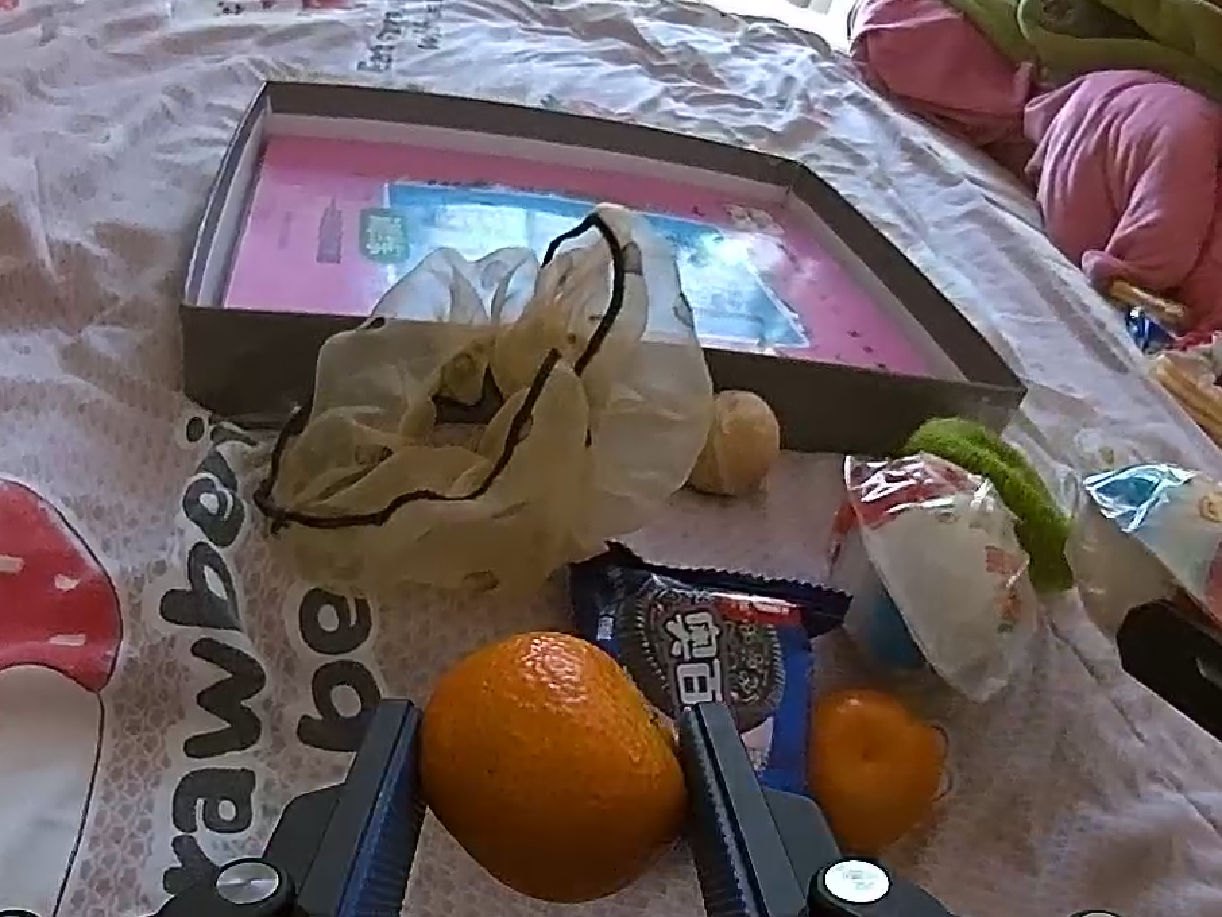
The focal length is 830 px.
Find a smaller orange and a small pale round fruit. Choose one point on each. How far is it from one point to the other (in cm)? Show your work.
Smaller orange: pixel (873, 758), depth ≈ 16.9 cm
Small pale round fruit: pixel (738, 441), depth ≈ 23.4 cm
Difference in the image plane ≈ 7.6 cm
Depth difference = 23.4 - 16.9 = 6.5 cm
Straight-line distance = √(difference in the image plane² + depth difference²) = √(7.6² + 6.5²) = 10.0 cm
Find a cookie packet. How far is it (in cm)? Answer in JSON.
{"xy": [718, 650], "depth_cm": 17.9}
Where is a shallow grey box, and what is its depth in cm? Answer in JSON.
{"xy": [900, 380], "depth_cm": 26.9}
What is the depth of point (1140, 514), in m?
0.162
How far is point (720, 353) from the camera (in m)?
0.244
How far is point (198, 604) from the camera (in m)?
0.163
